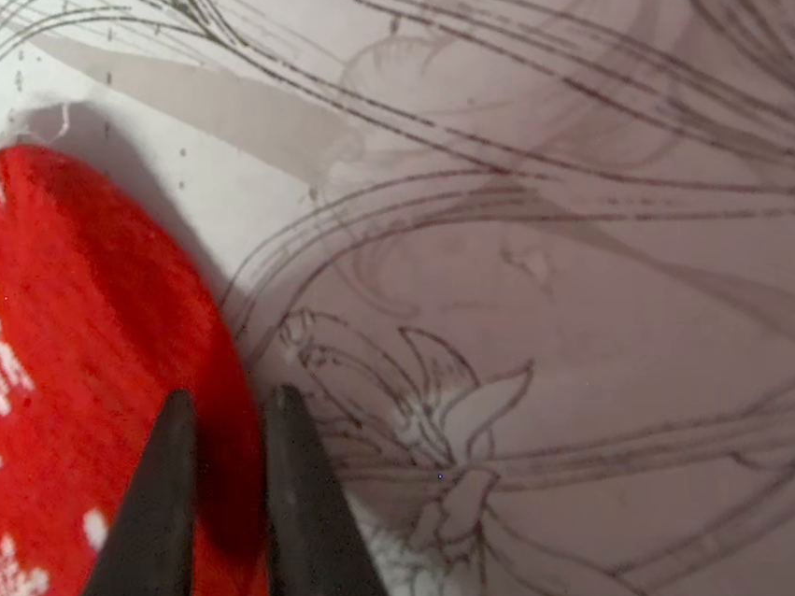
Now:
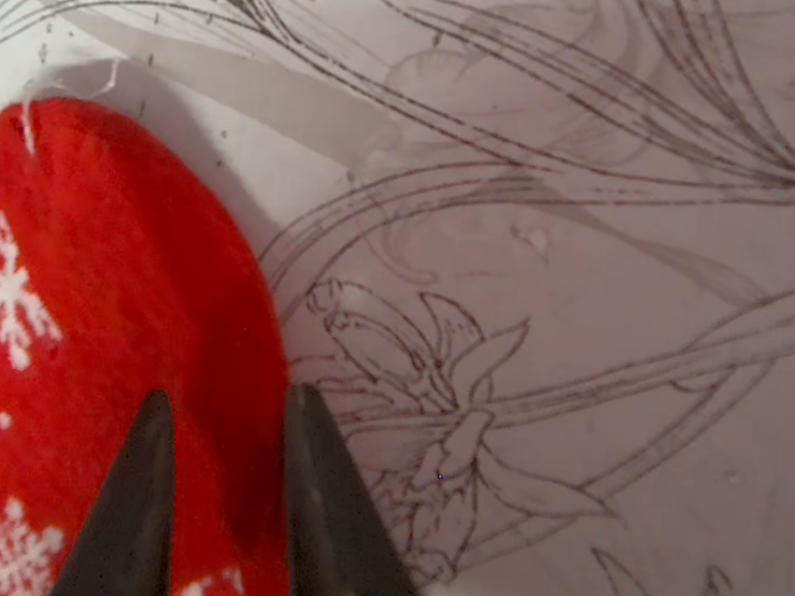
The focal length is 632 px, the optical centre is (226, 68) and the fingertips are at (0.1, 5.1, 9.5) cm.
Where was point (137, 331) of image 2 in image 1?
[97, 384]
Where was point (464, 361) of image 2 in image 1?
[458, 409]
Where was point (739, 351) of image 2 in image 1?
out of view
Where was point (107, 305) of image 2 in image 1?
[67, 357]
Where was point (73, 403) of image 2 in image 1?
[48, 450]
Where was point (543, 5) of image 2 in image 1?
out of view
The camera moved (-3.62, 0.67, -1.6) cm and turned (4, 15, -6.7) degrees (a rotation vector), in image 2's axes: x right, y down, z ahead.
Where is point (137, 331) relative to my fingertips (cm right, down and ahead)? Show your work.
In image 1: (97, 384)
Lens distortion: small
With the camera's turn undone = (97, 384) rotated by (-4, -15, 6.7) degrees = (-145, 449)
Shift in x = -145 - 137 = -282 px
Pixels from centre = -145 - 226 = -371 px
Depth = (focal length * move right - pixels from centre * move ahead) / shift = (632 * (-3.62) - (-371) * (-1.6)) / (-282) = (-2287.84 - 593.6) / (-282) = -2881.44 / (-282) = 10.2 cm
Right of the camera ~ -1.4 cm
Down from the camera ~ 4.0 cm
Offset = (right, down, depth) - fingertips = (-1.4, 4.0, 10.2) - (0.1, 5.1, 9.5) = (-1.5, -1.1, 0.7) cm
Between the fingers? maybe
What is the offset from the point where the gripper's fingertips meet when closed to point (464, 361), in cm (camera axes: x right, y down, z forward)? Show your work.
In image 1: (458, 409)
Lens distortion: small
With the camera's turn undone = (458, 409) rotated by (-4, -15, 6.7) degrees = (246, 464)
Shift in x = 246 - 464 = -218 px
Pixels from centre = 246 - 226 = 20 px
Depth = (focal length * move right - pixels from centre * move ahead) / shift = (632 * (-3.62) - 20 * (-1.6)) / (-218) = (-2287.84 - (-32)) / (-218) = -2255.84 / (-218) = 10.3 cm
Right of the camera ~ 3.9 cm
Down from the camera ~ 4.5 cm
Offset = (right, down, depth) - fingertips = (3.9, 4.5, 10.3) - (0.1, 5.1, 9.5) = (3.8, -0.6, 0.8) cm
Between the fingers? maybe
